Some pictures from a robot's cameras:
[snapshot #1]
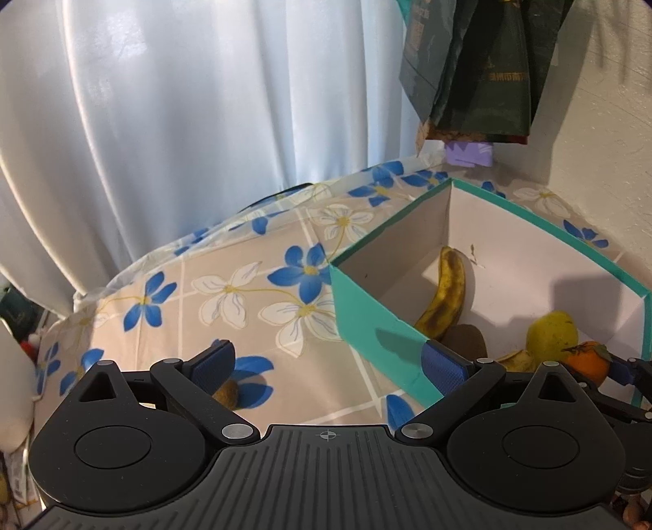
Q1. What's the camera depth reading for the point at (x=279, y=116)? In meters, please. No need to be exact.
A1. about 0.48 metres

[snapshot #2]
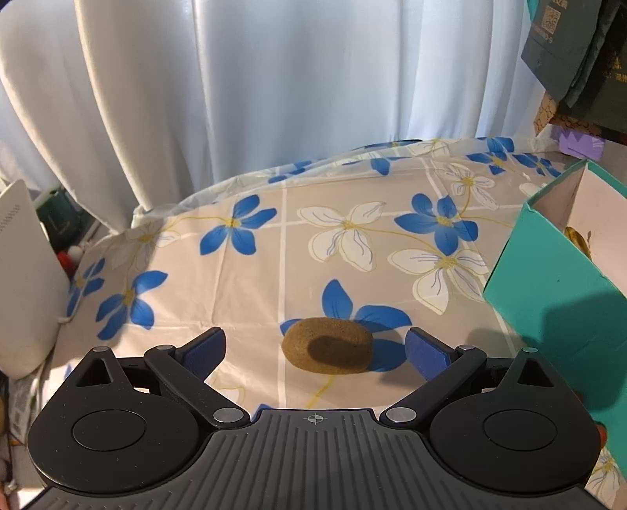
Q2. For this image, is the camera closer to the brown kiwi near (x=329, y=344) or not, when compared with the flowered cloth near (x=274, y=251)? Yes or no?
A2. yes

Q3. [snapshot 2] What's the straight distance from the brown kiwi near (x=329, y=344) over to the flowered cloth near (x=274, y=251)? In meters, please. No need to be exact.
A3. about 0.14 metres

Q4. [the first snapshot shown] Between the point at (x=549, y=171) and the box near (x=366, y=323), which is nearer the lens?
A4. the box near (x=366, y=323)

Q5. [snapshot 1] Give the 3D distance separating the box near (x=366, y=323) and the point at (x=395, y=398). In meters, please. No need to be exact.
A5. about 0.09 metres

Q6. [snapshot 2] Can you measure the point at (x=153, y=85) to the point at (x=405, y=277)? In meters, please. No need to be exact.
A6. about 0.40 metres

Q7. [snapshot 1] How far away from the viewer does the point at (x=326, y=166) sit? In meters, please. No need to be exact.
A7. about 0.58 metres

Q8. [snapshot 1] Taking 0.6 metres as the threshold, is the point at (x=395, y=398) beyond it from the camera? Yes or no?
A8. no

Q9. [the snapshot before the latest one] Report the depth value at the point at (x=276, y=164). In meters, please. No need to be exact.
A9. about 0.54 metres

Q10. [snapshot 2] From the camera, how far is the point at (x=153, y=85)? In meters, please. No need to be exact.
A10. about 0.30 metres

